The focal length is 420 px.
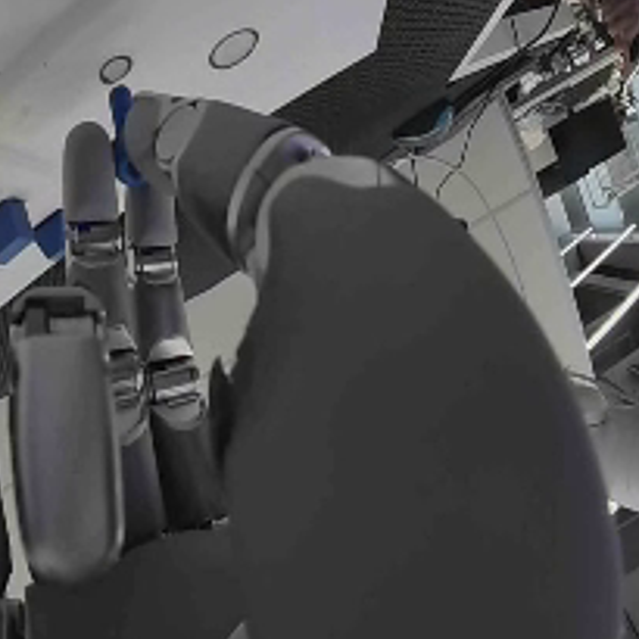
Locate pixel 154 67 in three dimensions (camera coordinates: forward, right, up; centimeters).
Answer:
(13.7, -6.0, 7.6)

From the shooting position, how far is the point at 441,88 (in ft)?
1.696

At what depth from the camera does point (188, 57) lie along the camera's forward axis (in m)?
0.145

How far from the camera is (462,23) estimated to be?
30.6 cm

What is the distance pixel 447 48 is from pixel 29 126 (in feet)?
1.160

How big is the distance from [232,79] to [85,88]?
78 mm

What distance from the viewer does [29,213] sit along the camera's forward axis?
173mm

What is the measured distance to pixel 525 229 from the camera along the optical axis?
1546 millimetres

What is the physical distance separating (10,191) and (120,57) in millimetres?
77

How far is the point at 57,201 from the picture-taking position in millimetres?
181

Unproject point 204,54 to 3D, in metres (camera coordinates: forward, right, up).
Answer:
(0.150, -0.044, 0.085)

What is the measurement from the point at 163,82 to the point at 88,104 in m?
0.032

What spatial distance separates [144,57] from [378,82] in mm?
255

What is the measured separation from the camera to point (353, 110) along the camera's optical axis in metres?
0.387

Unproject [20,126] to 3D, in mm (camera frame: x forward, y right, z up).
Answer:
(116, -103, 54)

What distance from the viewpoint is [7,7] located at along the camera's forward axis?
0.073m

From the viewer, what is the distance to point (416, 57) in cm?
33.3
